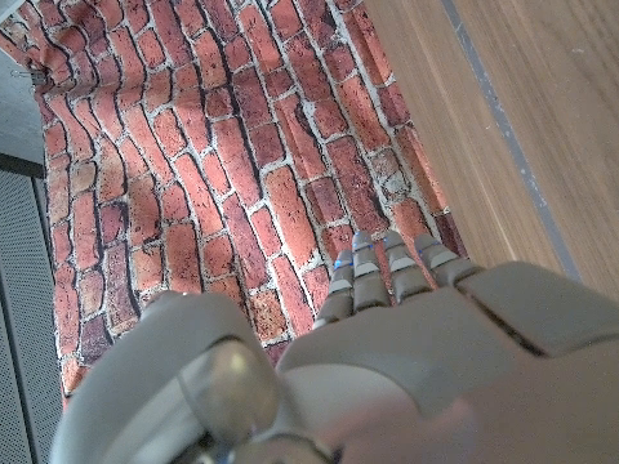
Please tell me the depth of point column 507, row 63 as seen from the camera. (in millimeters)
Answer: 246 millimeters
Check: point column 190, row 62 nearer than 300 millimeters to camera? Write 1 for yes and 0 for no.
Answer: 0
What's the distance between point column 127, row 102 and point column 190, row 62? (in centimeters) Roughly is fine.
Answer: 18 centimeters
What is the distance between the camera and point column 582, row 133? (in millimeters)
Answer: 195 millimeters
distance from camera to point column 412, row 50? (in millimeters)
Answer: 443 millimeters
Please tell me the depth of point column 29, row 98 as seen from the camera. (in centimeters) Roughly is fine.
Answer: 114 centimeters
